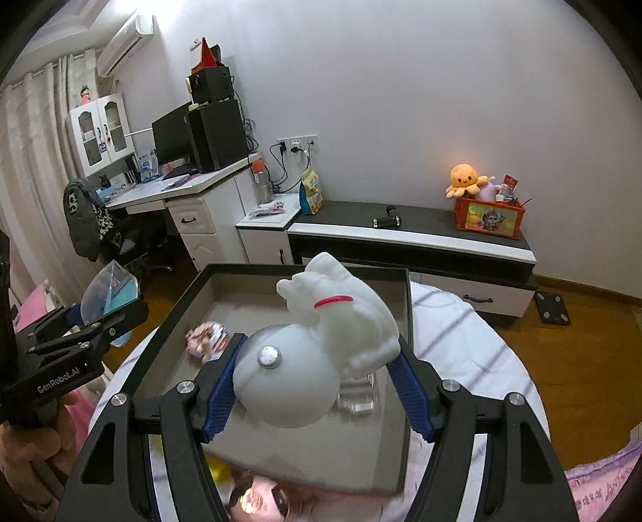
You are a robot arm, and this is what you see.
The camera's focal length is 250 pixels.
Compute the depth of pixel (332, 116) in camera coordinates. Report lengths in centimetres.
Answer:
Approx. 106.2 centimetres
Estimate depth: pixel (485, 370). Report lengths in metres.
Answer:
Approx. 0.205 metres
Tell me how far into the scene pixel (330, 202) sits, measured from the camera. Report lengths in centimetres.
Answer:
Approx. 135.1 centimetres
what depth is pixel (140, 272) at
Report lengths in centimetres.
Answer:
Approx. 165.9 centimetres
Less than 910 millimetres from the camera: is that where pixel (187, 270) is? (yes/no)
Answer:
No
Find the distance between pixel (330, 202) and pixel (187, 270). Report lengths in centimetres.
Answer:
Approx. 121.5 centimetres
